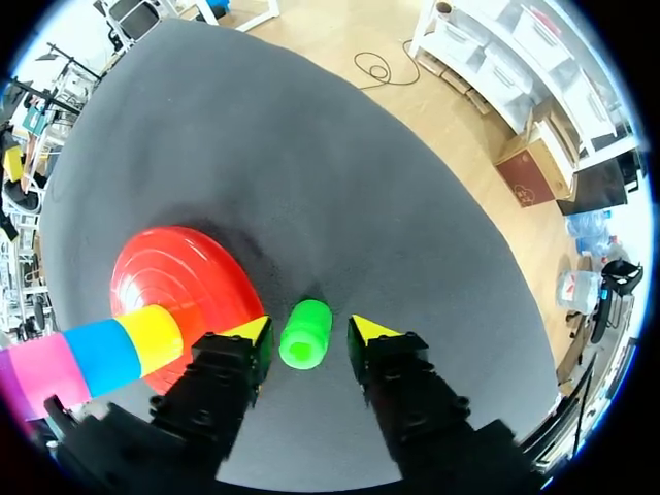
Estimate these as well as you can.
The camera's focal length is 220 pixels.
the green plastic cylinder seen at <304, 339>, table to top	5.1 cm
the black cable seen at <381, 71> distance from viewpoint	86.5 cm
